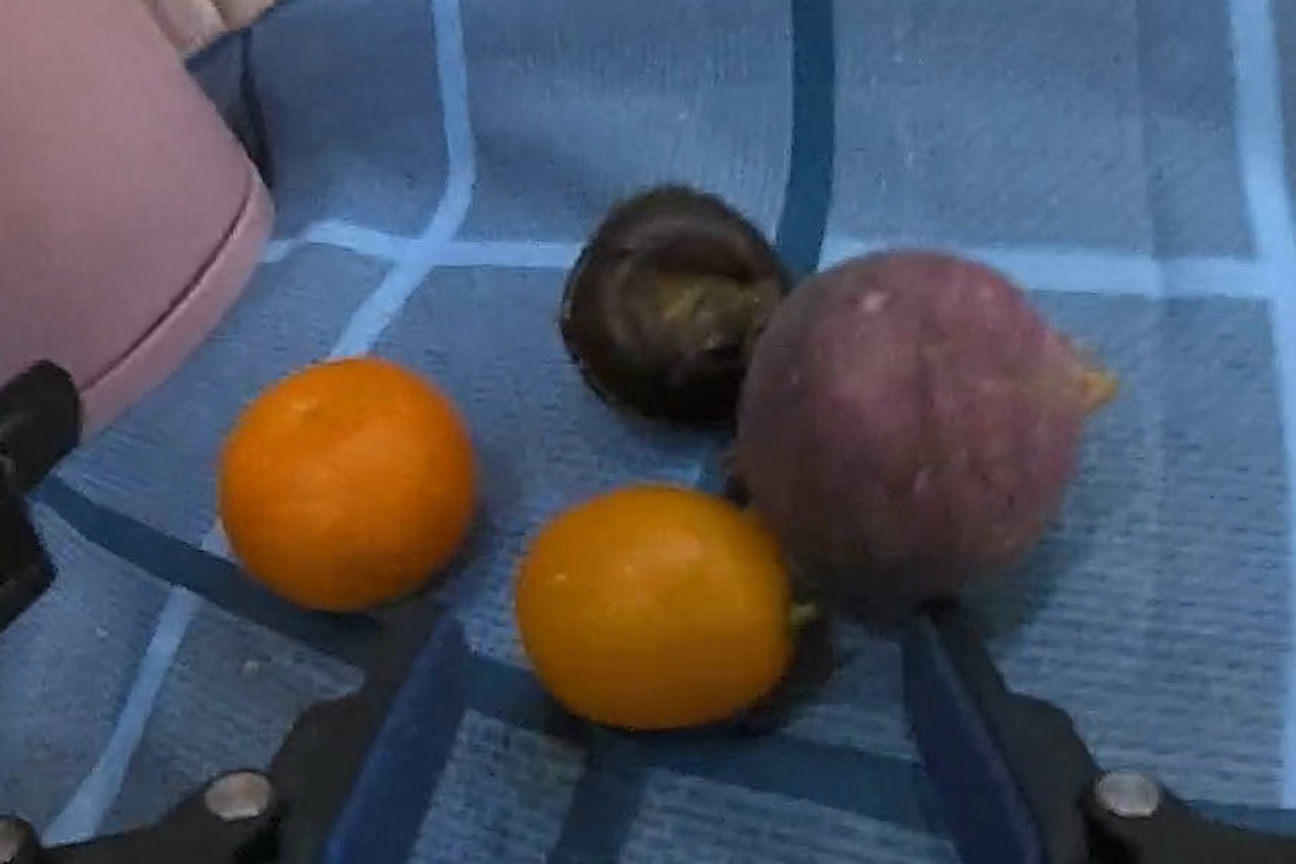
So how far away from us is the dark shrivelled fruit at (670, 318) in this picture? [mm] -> About 152 mm.
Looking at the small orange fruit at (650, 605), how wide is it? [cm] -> About 3.8 cm.
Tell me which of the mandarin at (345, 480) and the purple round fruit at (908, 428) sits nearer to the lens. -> The purple round fruit.
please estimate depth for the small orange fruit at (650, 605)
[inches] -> About 4.4 in.
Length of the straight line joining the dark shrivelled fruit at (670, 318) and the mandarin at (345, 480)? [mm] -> About 61 mm.
